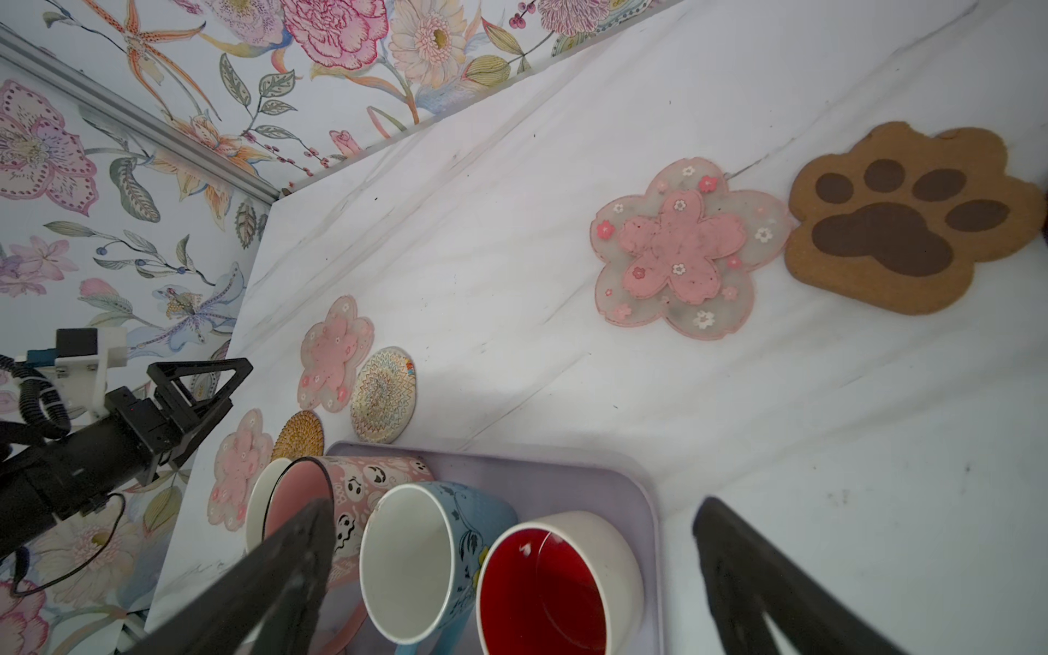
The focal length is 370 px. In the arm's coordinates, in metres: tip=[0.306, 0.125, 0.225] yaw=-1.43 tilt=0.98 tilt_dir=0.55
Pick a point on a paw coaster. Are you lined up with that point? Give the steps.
Paw coaster: at (911, 208)
Going straight down, the gripper lands at: (655, 491)
Error right in the picture ≈ 0.182 m
Error up in the picture ≈ 0.156 m
Picture right, in the arm's axes = (cos(yaw), sin(yaw)) = (cos(-1.43), sin(-1.43)) = (0.140, -0.990)
Picture up, in the arm's axes = (-sin(yaw), cos(yaw)) = (0.990, 0.140)
Move = error right · picture right + error up · picture up = 0.182 · (0.140, -0.990) + 0.156 · (0.990, 0.140) = (0.180, -0.158) m
Goal = tip + move = (0.306, 0.125) + (0.180, -0.158) = (0.486, -0.033) m
Distance to move = √(0.180² + (-0.158)²) = 0.240 m
Lined up (within 0.02 m)? 0.240 ≥ 0.02, so no
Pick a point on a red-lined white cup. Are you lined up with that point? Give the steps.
Red-lined white cup: at (558, 588)
Going straight down, the gripper lands at: (655, 491)
Error right in the picture ≈ -0.076 m
Error up in the picture ≈ -0.061 m
Picture right, in the arm's axes = (cos(yaw), sin(yaw)) = (cos(-1.43), sin(-1.43)) = (0.140, -0.990)
Picture up, in the arm's axes = (-sin(yaw), cos(yaw)) = (0.990, 0.140)
Move = error right · picture right + error up · picture up = -0.076 · (0.140, -0.990) + (-0.061) · (0.990, 0.140) = (-0.071, 0.067) m
Goal = tip + move = (0.306, 0.125) + (-0.071, 0.067) = (0.235, 0.192) m
Distance to move = √((-0.071)² + 0.067²) = 0.098 m
Lined up (within 0.02 m)? 0.098 ≥ 0.02, so no
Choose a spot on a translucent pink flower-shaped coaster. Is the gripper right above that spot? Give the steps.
Translucent pink flower-shaped coaster: at (682, 239)
Going straight down, the gripper lands at: (655, 491)
Error right in the picture ≈ 0.050 m
Error up in the picture ≈ 0.180 m
Picture right, in the arm's axes = (cos(yaw), sin(yaw)) = (cos(-1.43), sin(-1.43)) = (0.140, -0.990)
Picture up, in the arm's axes = (-sin(yaw), cos(yaw)) = (0.990, 0.140)
Move = error right · picture right + error up · picture up = 0.050 · (0.140, -0.990) + 0.180 · (0.990, 0.140) = (0.185, -0.024) m
Goal = tip + move = (0.306, 0.125) + (0.185, -0.024) = (0.491, 0.101) m
Distance to move = √(0.185² + (-0.024)²) = 0.187 m
Lined up (within 0.02 m)? 0.187 ≥ 0.02, so no
